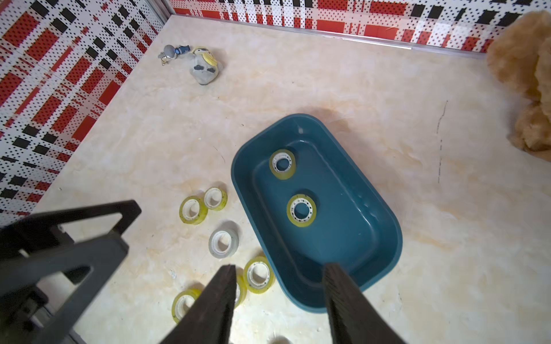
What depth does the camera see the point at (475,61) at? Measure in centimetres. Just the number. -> 37.1
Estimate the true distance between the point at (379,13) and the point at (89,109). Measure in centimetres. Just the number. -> 75.5
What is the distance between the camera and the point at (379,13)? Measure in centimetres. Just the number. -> 39.9
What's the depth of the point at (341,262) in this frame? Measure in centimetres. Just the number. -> 29.6
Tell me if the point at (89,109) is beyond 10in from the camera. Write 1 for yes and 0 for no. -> 1
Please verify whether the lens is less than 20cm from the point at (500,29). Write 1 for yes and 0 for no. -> 0
